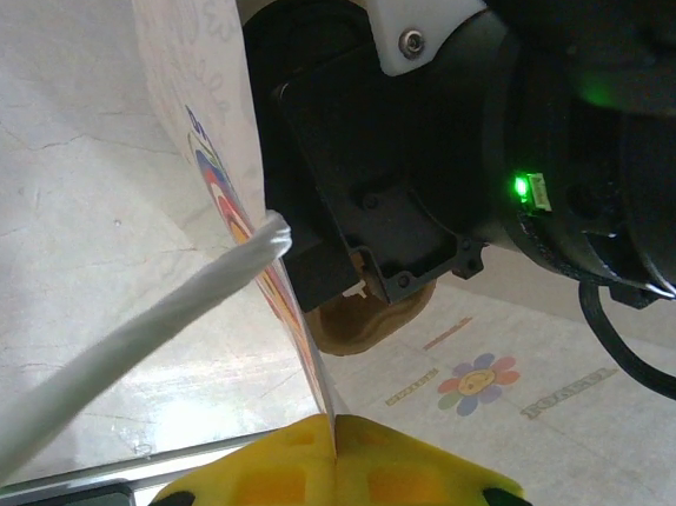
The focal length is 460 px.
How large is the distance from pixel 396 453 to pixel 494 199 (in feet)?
0.180

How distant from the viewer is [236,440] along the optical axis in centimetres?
35.7

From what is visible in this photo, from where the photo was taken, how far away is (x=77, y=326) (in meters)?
0.315

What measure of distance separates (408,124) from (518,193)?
0.041m

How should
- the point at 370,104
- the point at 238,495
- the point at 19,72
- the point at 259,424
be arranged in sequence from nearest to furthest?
the point at 238,495 → the point at 370,104 → the point at 19,72 → the point at 259,424

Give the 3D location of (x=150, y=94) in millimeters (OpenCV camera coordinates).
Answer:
(-118, -99, 290)

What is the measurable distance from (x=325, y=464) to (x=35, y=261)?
1.013ft

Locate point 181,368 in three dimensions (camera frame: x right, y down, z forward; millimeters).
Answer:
(-115, 86, 338)

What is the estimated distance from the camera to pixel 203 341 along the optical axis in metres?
0.340

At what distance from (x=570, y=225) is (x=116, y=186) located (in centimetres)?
30.1

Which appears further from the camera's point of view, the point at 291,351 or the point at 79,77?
the point at 291,351

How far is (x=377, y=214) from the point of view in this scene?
0.419 ft

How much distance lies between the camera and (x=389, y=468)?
0.069 meters

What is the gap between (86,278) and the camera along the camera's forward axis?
1.027 ft

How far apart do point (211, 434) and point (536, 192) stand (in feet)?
1.094

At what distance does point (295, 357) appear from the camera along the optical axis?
0.360 m

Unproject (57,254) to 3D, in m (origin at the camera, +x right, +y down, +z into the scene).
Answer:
(-0.189, 0.001, 0.306)

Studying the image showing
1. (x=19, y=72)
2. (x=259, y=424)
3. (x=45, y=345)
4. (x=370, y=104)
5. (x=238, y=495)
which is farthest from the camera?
(x=259, y=424)

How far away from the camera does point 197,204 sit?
12.87 inches

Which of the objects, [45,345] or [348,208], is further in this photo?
[45,345]

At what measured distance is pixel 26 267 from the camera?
302 millimetres

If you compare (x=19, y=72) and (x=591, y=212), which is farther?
(x=19, y=72)

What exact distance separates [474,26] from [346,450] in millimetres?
90
